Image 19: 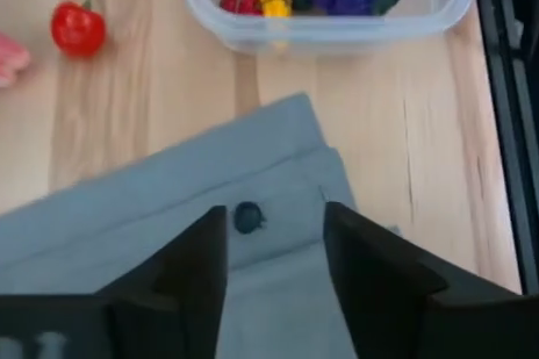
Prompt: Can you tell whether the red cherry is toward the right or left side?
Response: Left.

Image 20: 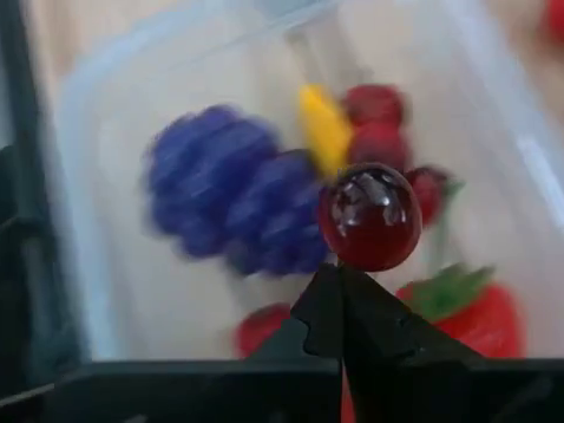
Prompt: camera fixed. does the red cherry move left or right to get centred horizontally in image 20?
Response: Left.

